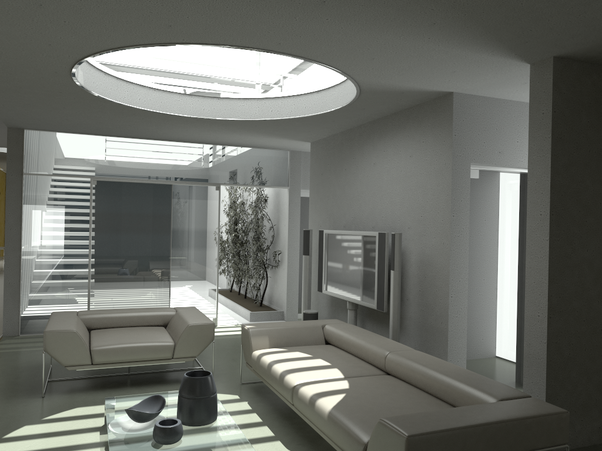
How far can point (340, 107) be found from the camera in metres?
5.16

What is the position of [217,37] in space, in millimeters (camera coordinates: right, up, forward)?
(-532, 1197, 3312)

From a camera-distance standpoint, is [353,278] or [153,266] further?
[153,266]

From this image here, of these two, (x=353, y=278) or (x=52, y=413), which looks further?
(x=353, y=278)

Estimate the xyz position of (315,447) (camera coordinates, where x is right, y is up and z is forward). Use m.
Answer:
(0.10, -1.52, 3.56)

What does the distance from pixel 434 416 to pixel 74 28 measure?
305 cm

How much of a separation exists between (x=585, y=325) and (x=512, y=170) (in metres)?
1.72

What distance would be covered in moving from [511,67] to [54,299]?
20.2 feet

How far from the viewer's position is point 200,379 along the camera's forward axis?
3390mm

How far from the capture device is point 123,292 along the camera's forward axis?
23.7 feet

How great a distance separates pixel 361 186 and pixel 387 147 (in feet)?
2.21

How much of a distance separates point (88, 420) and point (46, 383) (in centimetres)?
109

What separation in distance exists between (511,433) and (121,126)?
18.3 ft

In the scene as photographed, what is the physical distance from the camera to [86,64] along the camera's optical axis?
4625 millimetres

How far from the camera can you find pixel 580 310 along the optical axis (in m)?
3.65

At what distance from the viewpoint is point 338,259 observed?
6.01m

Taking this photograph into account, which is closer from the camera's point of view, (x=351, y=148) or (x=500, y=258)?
(x=500, y=258)

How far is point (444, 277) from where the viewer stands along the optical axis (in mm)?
4567

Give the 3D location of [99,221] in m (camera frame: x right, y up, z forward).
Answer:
(-2.76, 0.06, 7.11)

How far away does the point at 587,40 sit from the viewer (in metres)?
3.22

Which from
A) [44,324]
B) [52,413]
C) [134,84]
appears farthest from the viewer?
[44,324]

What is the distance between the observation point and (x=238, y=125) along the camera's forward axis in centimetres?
628

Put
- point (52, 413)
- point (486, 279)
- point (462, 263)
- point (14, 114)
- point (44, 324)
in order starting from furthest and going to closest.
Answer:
point (44, 324)
point (14, 114)
point (486, 279)
point (462, 263)
point (52, 413)
